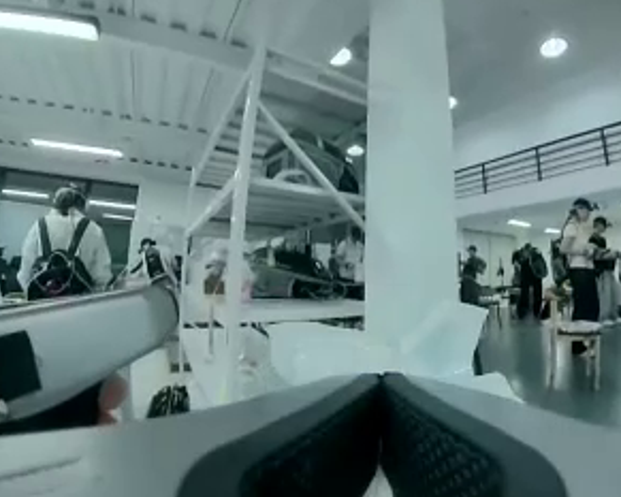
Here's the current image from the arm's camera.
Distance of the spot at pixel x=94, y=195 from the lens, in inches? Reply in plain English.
The spot at pixel x=94, y=195 has a depth from the camera of 223.8 inches.
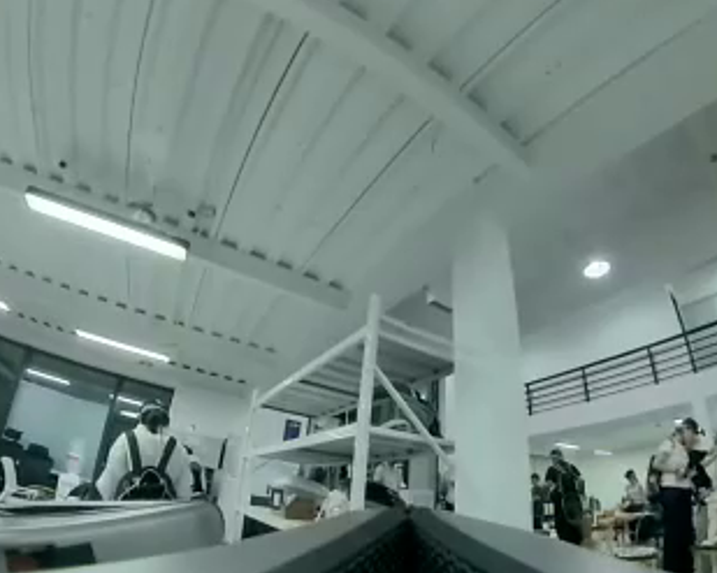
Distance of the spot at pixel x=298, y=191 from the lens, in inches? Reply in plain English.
The spot at pixel x=298, y=191 has a depth from the camera of 93.6 inches.
